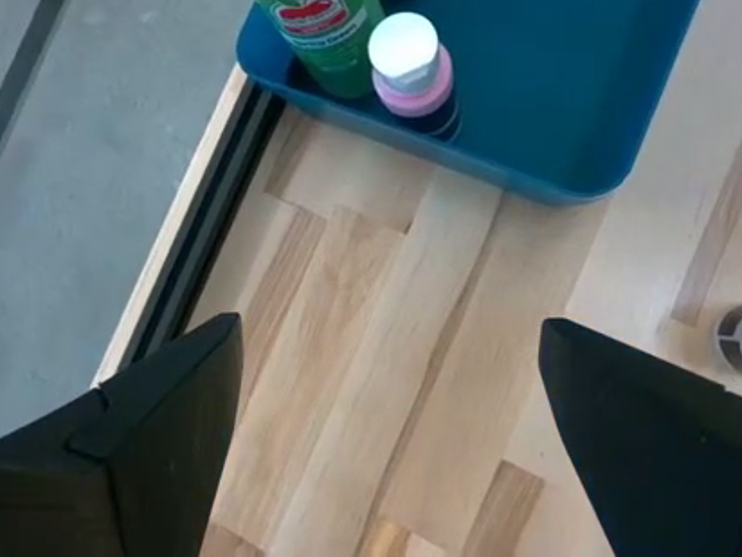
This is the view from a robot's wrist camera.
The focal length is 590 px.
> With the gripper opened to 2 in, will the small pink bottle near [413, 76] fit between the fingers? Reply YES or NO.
YES.
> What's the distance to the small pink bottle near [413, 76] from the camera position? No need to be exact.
Around 0.22 m.
